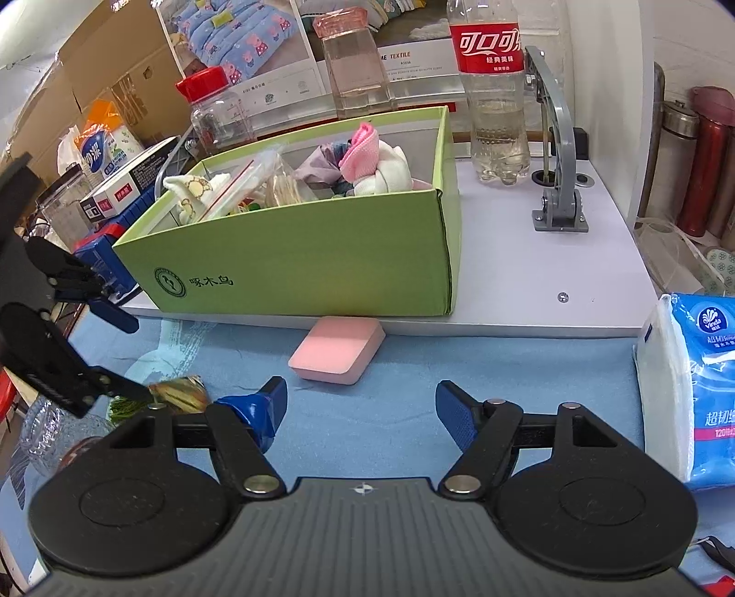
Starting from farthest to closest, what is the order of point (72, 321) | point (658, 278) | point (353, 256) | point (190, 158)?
point (72, 321)
point (190, 158)
point (658, 278)
point (353, 256)

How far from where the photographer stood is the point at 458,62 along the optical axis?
238 mm

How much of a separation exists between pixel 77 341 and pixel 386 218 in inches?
18.49

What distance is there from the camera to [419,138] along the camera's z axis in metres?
0.278

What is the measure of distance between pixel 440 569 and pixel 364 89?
0.340 m

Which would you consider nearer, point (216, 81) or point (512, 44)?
point (512, 44)

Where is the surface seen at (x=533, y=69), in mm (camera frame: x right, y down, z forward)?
(144, -197, 217)

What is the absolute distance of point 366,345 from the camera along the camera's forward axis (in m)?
0.211

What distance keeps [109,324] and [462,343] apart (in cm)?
42.0

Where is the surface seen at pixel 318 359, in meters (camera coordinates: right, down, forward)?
(-0.029, 0.037, 0.212)

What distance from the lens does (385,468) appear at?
0.565 ft

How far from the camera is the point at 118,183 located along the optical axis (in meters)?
0.337

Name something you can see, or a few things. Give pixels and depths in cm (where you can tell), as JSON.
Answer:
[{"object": "grey bracket", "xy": [562, 151], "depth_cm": 19.2}, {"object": "green tassel", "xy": [125, 408]}, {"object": "tissue pack", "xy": [694, 391]}, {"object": "pink sponge", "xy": [338, 352], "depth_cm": 21.1}, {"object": "green cardboard box", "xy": [299, 257], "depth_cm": 20.3}, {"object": "printed glass cup", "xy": [46, 436]}]

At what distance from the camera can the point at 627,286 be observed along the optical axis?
18.9 cm

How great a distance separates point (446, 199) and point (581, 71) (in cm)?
30.2

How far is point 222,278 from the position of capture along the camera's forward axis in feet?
0.779

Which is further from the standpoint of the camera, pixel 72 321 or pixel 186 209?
pixel 72 321

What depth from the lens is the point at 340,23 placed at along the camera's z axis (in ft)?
0.760
